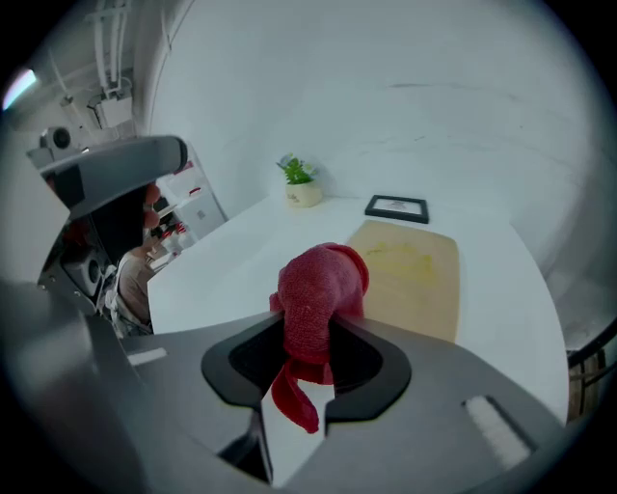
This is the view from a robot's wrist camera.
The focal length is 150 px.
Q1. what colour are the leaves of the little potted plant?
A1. green

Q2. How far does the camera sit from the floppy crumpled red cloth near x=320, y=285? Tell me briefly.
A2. Estimated at 8.9cm.

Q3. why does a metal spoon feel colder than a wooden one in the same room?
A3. metal conducts heat away from your hand faster than wood does.

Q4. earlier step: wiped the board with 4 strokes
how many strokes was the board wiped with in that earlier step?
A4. 4 strokes

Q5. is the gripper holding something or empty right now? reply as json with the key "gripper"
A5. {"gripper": "holding something"}

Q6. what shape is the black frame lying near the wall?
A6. it's a rectangle.

